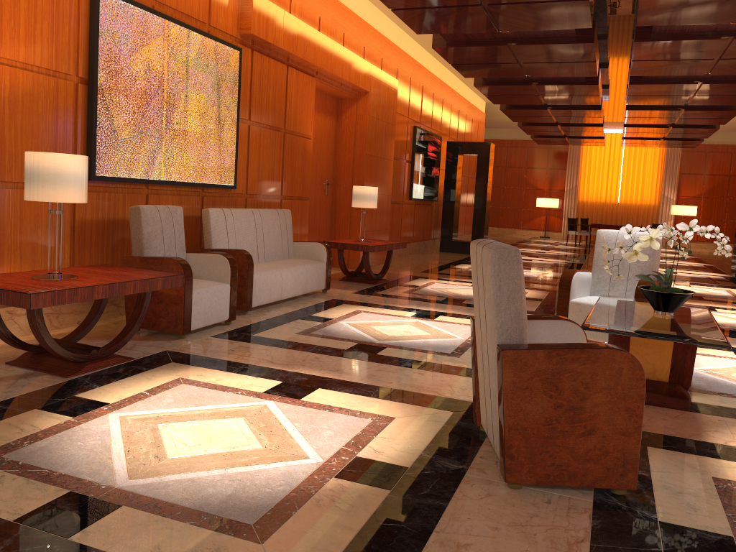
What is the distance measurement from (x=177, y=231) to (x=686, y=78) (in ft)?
29.4

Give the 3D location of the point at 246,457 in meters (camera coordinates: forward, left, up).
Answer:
(2.69, 0.51, -0.87)

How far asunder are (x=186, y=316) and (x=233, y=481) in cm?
240

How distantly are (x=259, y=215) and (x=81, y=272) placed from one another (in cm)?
273

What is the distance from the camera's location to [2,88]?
414cm

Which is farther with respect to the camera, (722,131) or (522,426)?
(722,131)

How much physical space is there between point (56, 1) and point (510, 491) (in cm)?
432

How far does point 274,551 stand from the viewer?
1996 millimetres

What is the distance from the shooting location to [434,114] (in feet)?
45.1

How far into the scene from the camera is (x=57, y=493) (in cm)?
228

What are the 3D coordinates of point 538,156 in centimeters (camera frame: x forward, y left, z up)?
(2476, -664, 366)

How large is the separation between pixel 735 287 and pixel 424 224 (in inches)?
234

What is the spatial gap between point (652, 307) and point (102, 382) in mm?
3379

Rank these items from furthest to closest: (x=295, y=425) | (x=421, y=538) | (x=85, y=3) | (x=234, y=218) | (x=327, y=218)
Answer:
(x=327, y=218) > (x=234, y=218) > (x=85, y=3) > (x=295, y=425) > (x=421, y=538)

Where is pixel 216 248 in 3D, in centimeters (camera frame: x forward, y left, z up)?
(596, 142, 2)

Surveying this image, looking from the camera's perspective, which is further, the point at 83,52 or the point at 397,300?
the point at 397,300

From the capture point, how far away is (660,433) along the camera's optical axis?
10.8 ft

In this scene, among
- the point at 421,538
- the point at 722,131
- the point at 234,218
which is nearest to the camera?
the point at 421,538

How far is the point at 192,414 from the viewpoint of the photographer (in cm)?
316

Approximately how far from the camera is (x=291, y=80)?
7722 millimetres

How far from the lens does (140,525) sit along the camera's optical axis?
2.10 m

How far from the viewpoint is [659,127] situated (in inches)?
623

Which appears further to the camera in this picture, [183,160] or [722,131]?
[722,131]
